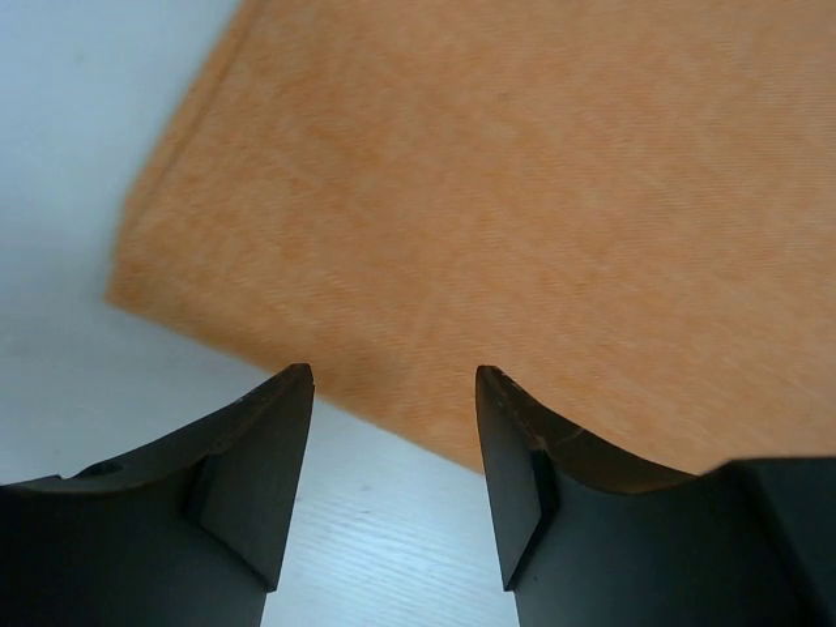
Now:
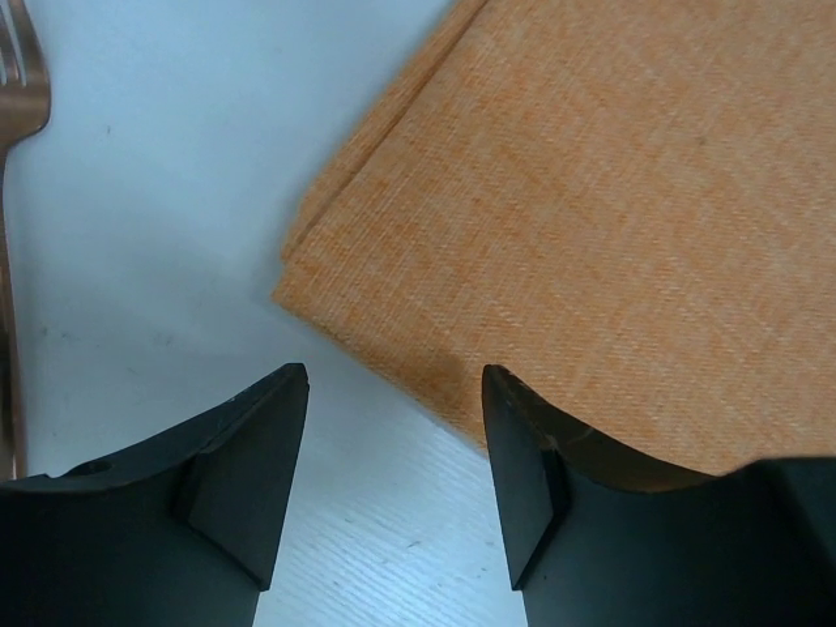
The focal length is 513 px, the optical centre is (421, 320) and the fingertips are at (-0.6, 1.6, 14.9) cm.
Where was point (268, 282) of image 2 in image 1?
[97, 283]
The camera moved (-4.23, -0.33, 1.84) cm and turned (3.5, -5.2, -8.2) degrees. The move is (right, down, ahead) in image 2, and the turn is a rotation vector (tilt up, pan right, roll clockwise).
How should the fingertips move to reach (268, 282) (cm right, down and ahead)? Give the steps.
In image 1: (97, 283)
Lens distortion: small
Corrected for the turn = (97, 283) rotated by (-3.5, 5.2, 8.2) degrees = (166, 275)
Shift in x = 166 - 268 = -102 px
Pixels from centre = 166 - 421 = -255 px
Depth = (focal length · move right - pixels from centre · move ahead) / shift = (513 · (-4.23) - (-255) · 1.84) / (-102) = (-2169.99 - (-469.2)) / (-102) = -1700.79 / (-102) = 16.7 cm
Right of the camera = (x - centre x) · depth / focal length = (268 - 421) · 16.7 / 513 = -5.0 cm
Down from the camera = (y - centre y) · depth / focal length = (282 - 320) · 16.7 / 513 = -1.2 cm
From the fingertips = (right, down, depth) - fingertips = (-5.0, -1.2, 16.7) - (-0.6, 1.6, 14.9) = (-4.4, -2.8, 1.8) cm
Is that point where the fingertips would close? no
